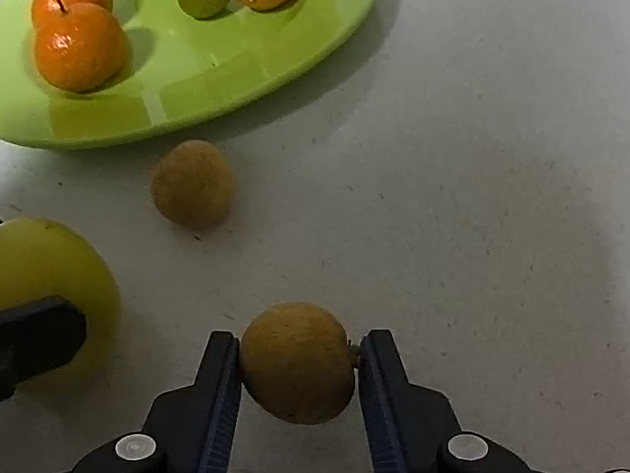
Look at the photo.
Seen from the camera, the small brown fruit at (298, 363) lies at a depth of 0.107m.
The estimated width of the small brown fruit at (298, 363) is 0.025m.
